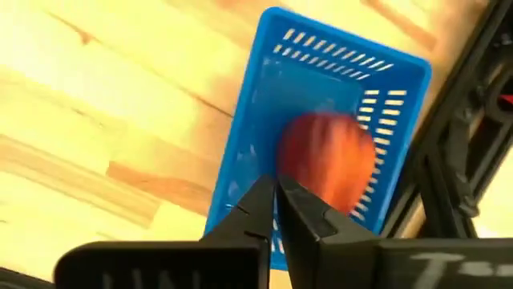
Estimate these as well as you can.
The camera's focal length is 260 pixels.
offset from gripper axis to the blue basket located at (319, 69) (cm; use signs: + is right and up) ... [3.9, 3.9]
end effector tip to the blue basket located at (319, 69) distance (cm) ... 12.7
